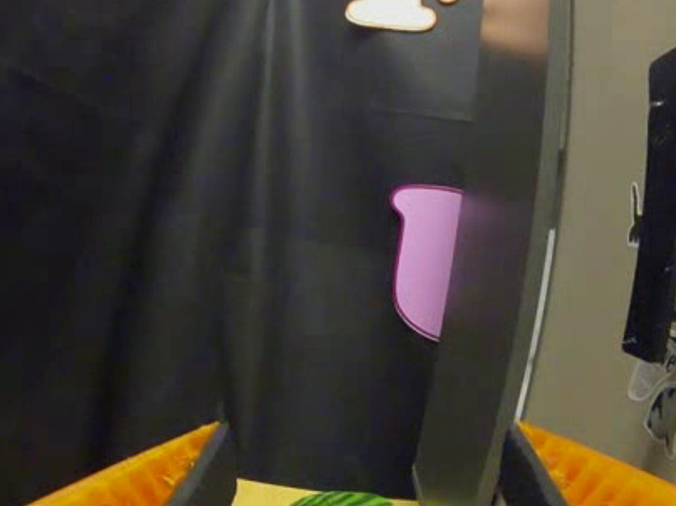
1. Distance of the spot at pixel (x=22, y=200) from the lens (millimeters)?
approx. 415 millimeters
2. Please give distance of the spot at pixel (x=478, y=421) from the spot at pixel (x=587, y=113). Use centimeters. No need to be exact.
approx. 32 centimeters
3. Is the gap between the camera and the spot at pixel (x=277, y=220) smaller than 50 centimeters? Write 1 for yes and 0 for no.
0
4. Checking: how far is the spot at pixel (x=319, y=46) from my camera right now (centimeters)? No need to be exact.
approx. 92 centimeters
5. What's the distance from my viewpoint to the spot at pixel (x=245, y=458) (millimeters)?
approx. 971 millimeters
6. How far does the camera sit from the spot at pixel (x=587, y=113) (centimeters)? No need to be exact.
approx. 35 centimeters
